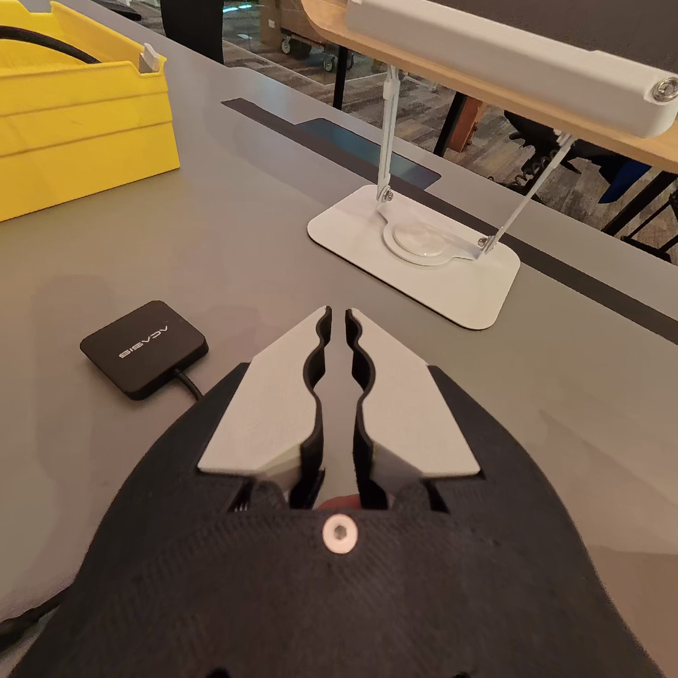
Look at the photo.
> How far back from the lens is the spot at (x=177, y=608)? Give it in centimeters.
Depth: 4.1 centimeters.
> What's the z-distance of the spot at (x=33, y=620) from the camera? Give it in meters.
About 0.124 meters.
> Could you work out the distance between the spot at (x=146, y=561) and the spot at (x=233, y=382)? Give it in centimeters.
Best guess: 4.5 centimeters.
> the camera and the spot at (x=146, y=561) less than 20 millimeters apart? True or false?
false
